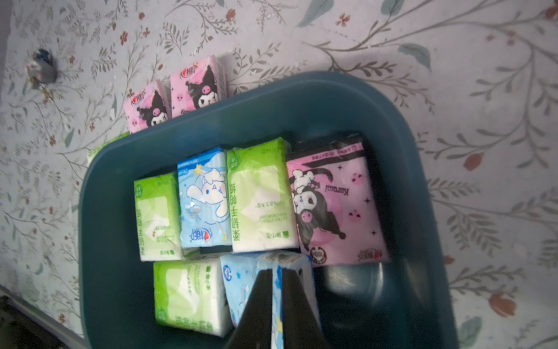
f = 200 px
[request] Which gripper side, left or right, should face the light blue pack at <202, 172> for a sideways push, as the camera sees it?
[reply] left
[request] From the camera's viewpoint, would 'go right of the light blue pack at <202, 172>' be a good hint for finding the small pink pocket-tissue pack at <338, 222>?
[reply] yes
